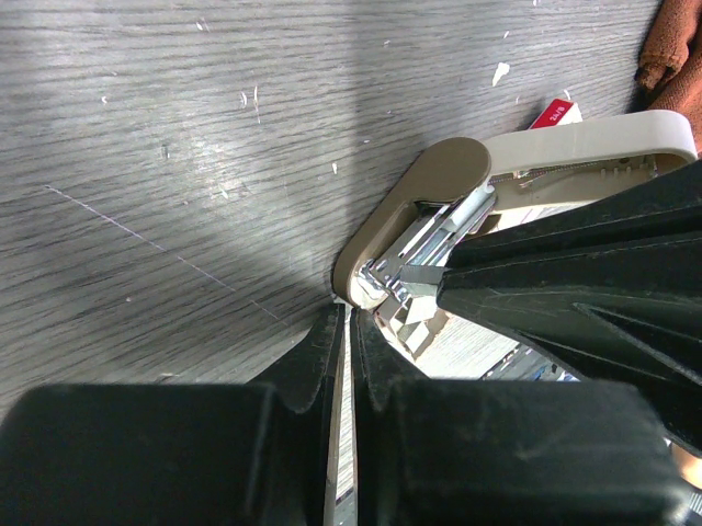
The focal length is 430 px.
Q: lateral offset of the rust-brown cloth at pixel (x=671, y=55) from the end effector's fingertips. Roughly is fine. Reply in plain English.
For the fingers to line up with the rust-brown cloth, the hand should shift 175 millimetres to the right.
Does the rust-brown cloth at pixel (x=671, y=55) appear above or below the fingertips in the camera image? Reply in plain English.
In the camera image, the rust-brown cloth at pixel (x=671, y=55) is above the fingertips.
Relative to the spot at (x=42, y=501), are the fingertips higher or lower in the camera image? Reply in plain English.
In the camera image, the fingertips appear higher than the spot at (x=42, y=501).
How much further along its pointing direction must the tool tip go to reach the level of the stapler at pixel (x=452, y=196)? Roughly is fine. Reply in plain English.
Counting only the direction the gripper points, the stapler is ahead of the jaw tips by 19 millimetres.
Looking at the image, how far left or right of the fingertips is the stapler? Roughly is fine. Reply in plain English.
Laterally, the stapler lies away from the gripper tips by 33 millimetres to the right.
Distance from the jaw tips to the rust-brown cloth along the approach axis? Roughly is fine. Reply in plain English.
Along the gripper's pointing direction, the rust-brown cloth lies ahead of the fingertips by 153 millimetres.
